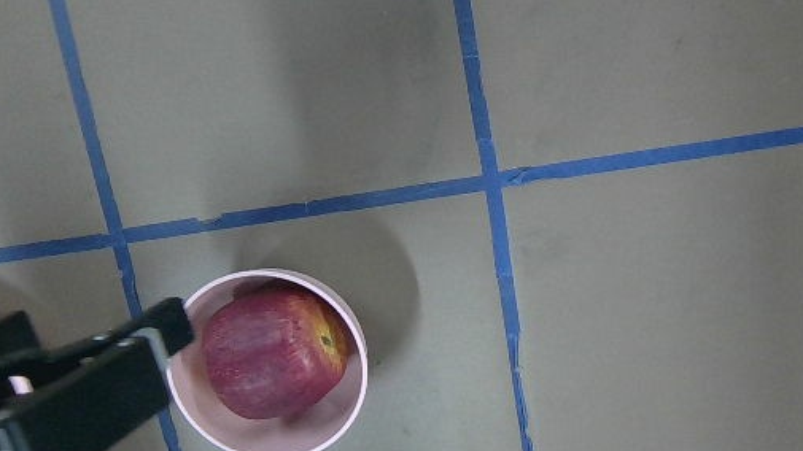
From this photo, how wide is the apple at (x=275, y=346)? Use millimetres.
82mm
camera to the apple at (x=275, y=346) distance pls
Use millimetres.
422mm
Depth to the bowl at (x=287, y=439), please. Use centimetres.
46.4cm
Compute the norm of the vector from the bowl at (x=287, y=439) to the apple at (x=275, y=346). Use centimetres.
7.6cm
